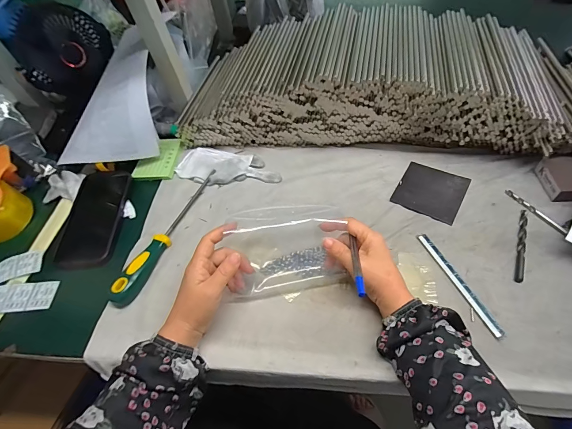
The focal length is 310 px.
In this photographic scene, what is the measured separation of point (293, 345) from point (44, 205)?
487mm

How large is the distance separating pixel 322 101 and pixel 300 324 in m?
0.349

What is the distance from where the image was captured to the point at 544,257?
391 mm

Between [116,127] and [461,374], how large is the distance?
57.9 cm

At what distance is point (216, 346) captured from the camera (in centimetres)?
37.7

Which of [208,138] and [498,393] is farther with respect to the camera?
[208,138]

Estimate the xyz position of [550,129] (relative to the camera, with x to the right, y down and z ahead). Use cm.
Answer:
(39.7, -12.7, 44.2)

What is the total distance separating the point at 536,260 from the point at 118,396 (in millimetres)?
515

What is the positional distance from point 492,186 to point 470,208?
6.1 cm

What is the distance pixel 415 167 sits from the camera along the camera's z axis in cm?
52.0

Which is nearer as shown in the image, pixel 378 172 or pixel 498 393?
pixel 498 393

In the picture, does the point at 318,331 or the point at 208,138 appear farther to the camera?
the point at 208,138

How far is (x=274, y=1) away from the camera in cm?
72.7

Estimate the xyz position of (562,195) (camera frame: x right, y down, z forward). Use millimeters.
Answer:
(407, -28, 428)

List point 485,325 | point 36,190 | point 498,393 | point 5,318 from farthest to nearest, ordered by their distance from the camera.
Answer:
point 36,190, point 5,318, point 485,325, point 498,393

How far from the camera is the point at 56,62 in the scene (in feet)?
2.086

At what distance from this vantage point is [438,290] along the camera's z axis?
15.17 inches

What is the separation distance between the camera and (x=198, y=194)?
53.1cm

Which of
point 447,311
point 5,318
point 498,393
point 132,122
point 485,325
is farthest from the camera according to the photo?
point 132,122

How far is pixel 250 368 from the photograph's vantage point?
35.8 cm

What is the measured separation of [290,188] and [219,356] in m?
0.272

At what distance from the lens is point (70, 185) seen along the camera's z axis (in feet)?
1.823

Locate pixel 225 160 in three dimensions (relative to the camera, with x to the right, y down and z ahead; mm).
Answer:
(-103, -93, 569)
